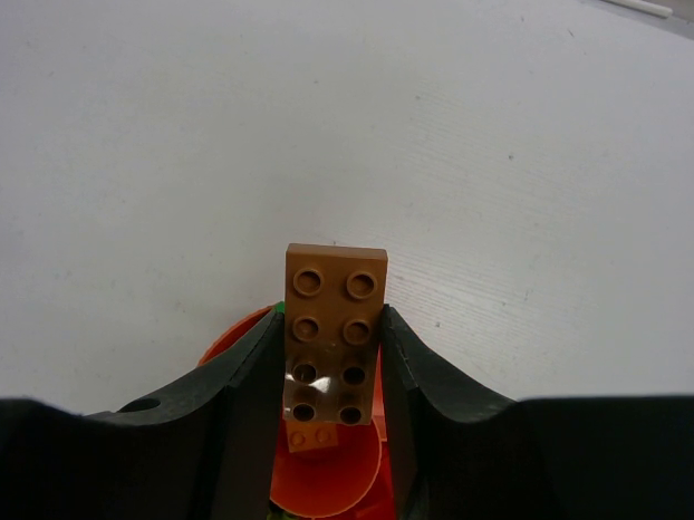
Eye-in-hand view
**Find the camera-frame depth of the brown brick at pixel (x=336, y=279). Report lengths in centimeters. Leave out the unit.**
13.8

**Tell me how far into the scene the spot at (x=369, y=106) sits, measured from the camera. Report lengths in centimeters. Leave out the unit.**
36.8

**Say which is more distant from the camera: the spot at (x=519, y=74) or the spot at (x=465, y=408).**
spot at (x=519, y=74)

